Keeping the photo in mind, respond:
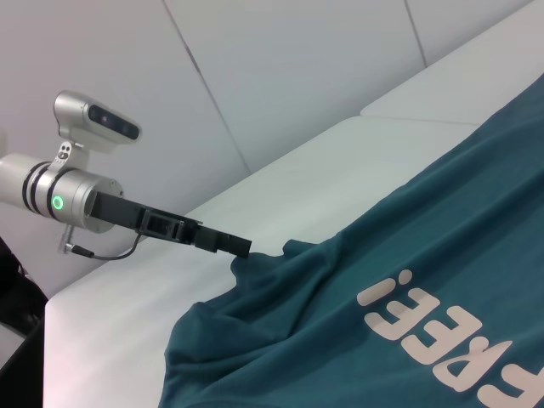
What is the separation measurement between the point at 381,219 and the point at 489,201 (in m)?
0.104

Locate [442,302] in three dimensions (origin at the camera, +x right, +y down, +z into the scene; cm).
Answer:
(12.8, 7.3, 40.1)

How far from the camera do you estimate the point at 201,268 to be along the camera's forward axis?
2.195 ft

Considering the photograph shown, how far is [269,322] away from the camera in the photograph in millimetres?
468

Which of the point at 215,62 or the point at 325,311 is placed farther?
the point at 215,62

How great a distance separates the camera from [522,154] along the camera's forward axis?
537mm

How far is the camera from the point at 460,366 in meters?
0.336

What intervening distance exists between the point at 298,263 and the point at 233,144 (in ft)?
1.457

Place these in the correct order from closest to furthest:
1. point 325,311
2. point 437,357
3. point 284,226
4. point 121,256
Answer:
1. point 437,357
2. point 325,311
3. point 284,226
4. point 121,256

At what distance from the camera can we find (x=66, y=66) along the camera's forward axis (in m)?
0.784

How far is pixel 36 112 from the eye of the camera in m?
0.784

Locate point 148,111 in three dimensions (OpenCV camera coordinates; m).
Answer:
(-0.209, -0.156, 0.844)

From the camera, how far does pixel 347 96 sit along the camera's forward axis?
96.8cm

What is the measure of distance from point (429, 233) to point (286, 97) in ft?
1.660

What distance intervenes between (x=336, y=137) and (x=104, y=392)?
548mm

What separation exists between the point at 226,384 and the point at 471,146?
385 mm

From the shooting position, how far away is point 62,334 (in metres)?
0.686

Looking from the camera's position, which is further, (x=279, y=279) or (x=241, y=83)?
(x=241, y=83)

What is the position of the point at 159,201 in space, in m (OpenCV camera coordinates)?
(-0.202, -0.011, 0.888)

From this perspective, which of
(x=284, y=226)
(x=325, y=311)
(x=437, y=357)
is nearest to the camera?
(x=437, y=357)

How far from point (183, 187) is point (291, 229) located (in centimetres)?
32.0

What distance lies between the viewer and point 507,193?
488mm
